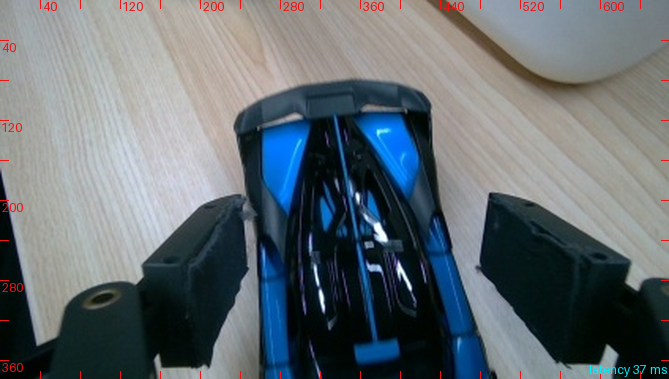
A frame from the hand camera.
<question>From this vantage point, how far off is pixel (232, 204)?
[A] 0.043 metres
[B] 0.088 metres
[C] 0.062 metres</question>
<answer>[B]</answer>
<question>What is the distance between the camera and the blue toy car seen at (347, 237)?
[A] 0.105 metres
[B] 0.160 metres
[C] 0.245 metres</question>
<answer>[A]</answer>
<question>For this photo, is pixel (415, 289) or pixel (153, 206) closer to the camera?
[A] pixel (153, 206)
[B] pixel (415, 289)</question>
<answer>[B]</answer>
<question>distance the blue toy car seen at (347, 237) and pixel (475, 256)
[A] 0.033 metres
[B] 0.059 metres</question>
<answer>[B]</answer>
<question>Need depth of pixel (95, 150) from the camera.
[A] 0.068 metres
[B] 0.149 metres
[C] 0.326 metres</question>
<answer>[B]</answer>
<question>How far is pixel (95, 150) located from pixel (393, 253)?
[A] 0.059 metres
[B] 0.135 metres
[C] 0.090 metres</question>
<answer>[B]</answer>
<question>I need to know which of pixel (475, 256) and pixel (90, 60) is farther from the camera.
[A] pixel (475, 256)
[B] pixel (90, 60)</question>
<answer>[B]</answer>
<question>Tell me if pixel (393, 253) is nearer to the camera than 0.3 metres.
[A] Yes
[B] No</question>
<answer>[A]</answer>
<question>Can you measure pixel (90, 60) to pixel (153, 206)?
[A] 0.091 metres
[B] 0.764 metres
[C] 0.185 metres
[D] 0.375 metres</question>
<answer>[A]</answer>
